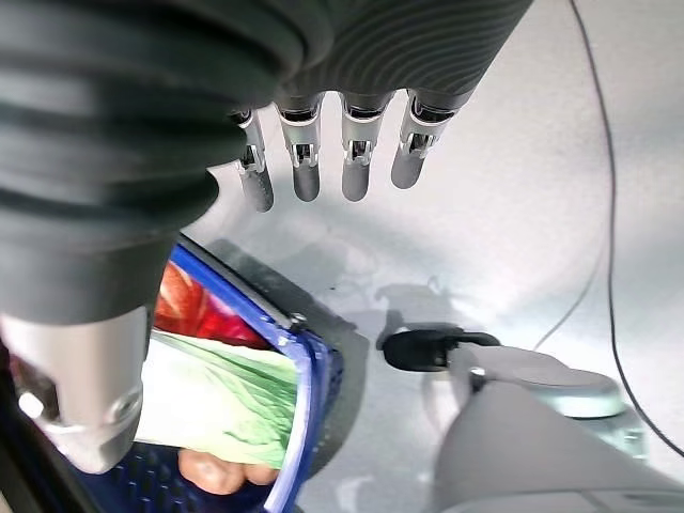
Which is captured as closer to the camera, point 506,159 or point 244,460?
point 244,460

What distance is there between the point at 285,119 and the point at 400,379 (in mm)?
514

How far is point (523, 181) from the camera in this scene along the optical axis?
0.53 metres

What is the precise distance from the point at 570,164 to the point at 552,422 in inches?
19.41

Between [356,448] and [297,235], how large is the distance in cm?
38.4

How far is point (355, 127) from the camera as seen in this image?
14.7 centimetres

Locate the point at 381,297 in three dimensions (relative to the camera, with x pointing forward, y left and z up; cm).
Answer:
(57.6, -9.4, -4.3)

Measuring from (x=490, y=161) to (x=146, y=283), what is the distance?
58.8 cm

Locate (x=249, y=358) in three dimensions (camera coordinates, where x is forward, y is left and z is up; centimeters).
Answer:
(38.3, 8.7, -9.8)

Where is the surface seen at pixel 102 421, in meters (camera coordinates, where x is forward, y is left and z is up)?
(0.070, 0.046, -0.031)

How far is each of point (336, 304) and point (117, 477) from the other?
37.8cm

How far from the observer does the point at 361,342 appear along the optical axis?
1.913 feet

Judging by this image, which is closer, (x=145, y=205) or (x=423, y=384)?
(x=145, y=205)

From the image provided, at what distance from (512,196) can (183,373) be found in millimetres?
530

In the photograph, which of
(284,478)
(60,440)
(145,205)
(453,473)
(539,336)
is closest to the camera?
(145,205)

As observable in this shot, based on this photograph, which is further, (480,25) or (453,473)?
(453,473)

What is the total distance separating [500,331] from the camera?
0.54 m

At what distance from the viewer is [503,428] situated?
0.581ft

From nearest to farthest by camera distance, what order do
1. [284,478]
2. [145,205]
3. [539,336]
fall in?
[145,205]
[284,478]
[539,336]

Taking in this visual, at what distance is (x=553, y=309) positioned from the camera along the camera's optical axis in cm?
52.3

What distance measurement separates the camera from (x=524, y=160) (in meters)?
0.53

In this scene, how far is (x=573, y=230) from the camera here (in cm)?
51.5

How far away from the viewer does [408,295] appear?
56.6 centimetres
